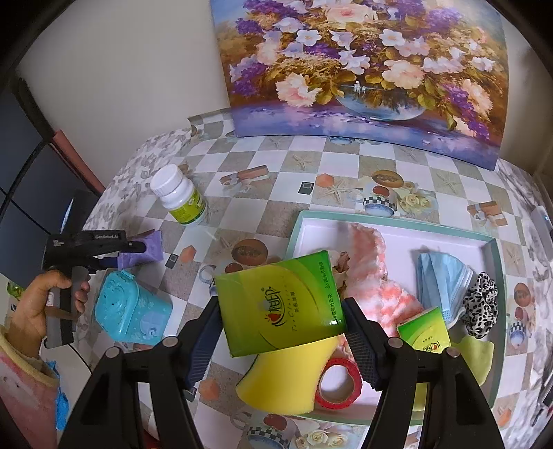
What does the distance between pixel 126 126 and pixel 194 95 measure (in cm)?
42.0

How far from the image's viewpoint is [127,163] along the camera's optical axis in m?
0.57

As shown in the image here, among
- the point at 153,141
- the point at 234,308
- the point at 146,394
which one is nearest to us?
the point at 234,308

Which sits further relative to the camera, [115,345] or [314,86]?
[314,86]

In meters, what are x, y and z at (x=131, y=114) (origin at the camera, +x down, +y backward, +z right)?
(-0.500, -0.558, -0.578)

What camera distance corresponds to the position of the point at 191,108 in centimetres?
51.1

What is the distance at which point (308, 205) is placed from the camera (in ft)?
1.00

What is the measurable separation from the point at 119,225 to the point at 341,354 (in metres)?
0.52

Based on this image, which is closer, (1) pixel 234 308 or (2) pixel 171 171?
(1) pixel 234 308

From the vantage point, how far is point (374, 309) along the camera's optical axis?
0.16 meters

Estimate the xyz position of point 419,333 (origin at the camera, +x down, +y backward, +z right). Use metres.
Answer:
(0.086, -0.156, 0.132)

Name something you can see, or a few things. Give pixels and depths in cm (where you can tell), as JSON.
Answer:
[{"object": "flower painting", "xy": [363, 62]}, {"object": "teal plastic box", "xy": [131, 311], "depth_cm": 19.3}, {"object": "bottle", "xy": [180, 200], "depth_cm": 28.2}, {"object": "pink fluffy cloth", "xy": [373, 276], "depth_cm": 16.2}, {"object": "leopard scrunchie", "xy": [480, 304]}, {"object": "yellow sponge", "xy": [283, 380], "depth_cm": 15.6}]

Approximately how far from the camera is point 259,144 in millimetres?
411

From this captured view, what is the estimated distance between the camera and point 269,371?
15.9 centimetres

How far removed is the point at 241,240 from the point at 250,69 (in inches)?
13.48

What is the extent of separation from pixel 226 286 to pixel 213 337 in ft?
0.09

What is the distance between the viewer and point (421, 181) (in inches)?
11.10

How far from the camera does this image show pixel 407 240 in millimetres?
243
